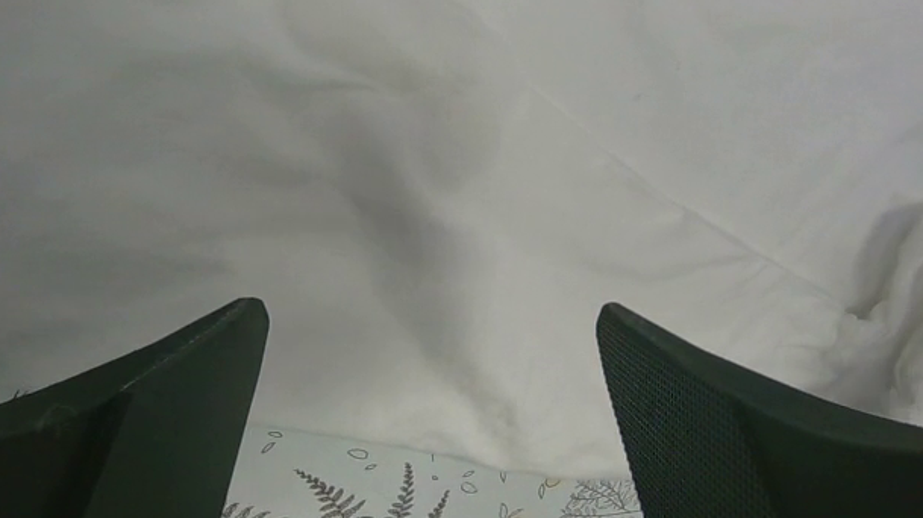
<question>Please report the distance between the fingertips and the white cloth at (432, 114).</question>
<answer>Something like 63 millimetres.</answer>
